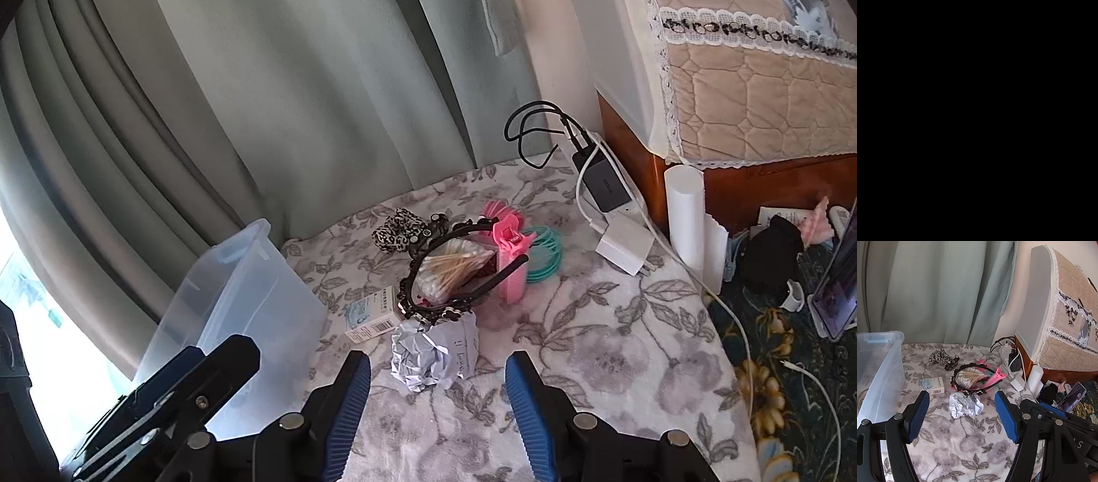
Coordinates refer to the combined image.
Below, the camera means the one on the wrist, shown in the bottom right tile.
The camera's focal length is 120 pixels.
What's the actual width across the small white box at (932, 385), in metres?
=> 0.070 metres.
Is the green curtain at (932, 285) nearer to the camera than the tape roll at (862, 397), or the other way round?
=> The tape roll.
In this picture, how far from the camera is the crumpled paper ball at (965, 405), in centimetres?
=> 27.7 centimetres.
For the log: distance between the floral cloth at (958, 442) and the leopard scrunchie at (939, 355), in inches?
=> 11.8 inches.
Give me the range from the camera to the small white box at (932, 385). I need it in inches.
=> 13.6 inches.
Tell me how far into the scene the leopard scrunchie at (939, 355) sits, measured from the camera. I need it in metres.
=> 0.435 metres.
